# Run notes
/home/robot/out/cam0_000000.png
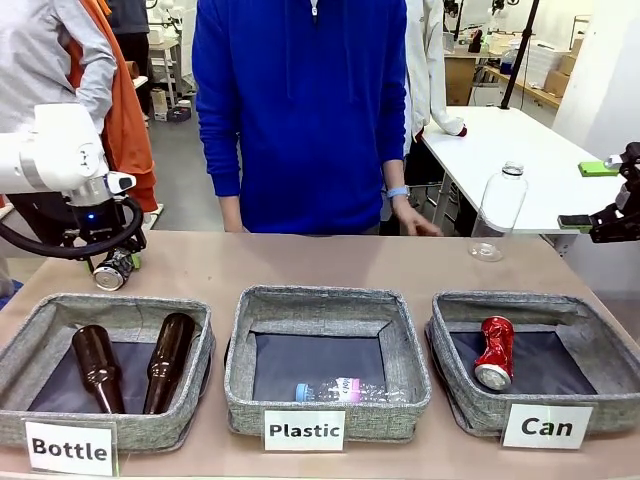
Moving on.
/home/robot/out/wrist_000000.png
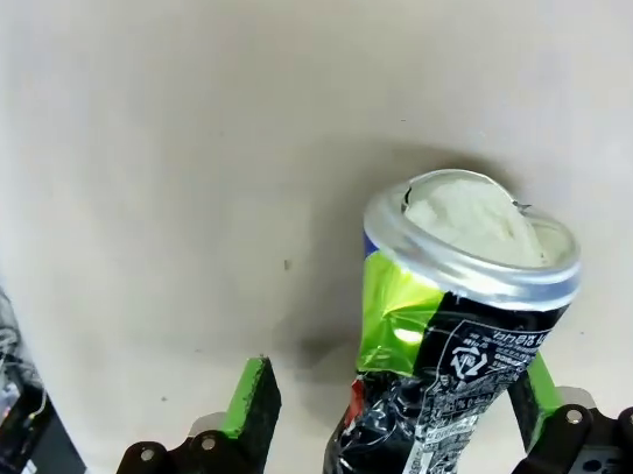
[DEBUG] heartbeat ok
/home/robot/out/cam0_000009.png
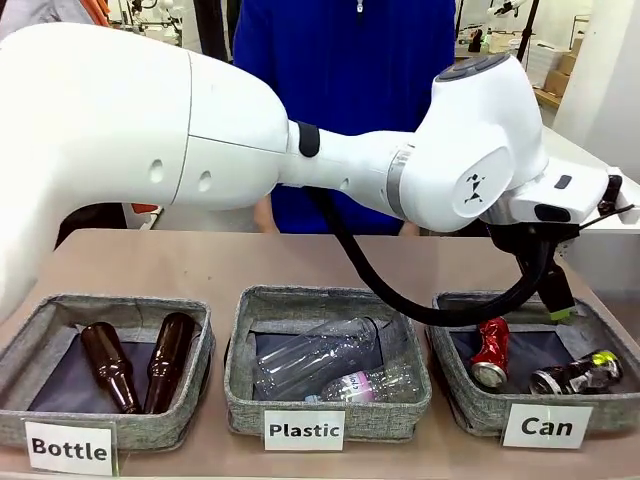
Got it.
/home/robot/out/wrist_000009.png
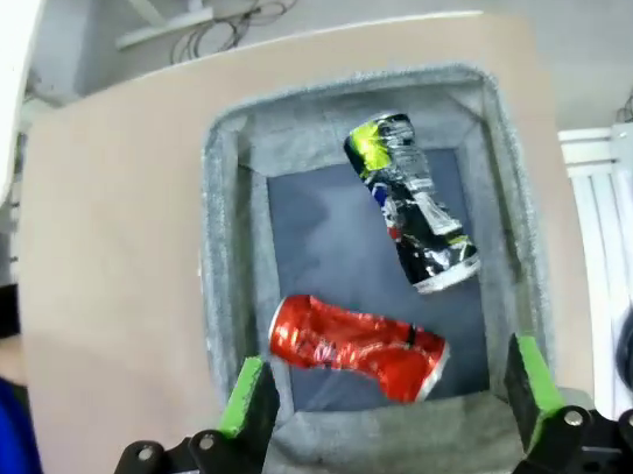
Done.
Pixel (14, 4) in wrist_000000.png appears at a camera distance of 10.0 cm.
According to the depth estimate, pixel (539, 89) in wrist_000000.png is 10.4 cm from the camera.
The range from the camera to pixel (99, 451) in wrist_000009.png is 36.6 cm.
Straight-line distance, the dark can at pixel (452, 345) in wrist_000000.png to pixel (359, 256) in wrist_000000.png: 5.2 cm.
